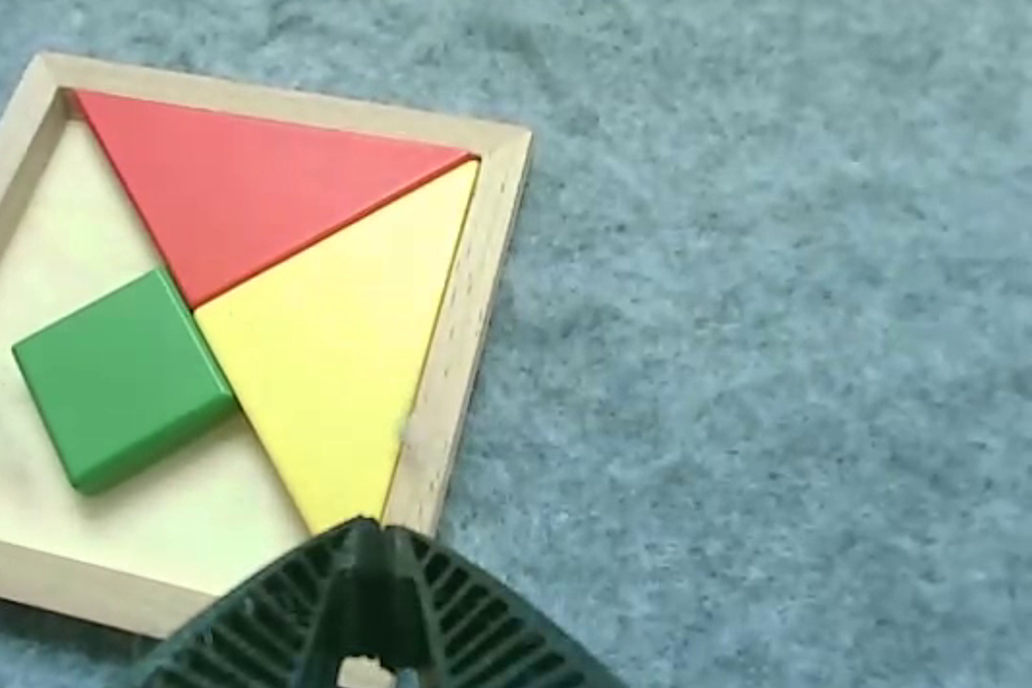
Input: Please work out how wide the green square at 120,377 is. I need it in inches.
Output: 1.3 inches, roughly.
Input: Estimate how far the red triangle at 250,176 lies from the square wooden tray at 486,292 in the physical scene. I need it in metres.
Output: 0.058 metres or so.
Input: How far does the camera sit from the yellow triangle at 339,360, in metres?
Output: Somewhere near 0.170 metres.
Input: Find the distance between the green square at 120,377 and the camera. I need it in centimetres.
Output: That's 17.1 centimetres.
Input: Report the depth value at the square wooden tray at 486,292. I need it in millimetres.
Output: It's 174 millimetres away.
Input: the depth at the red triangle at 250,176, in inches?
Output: I'd say 7.4 inches.
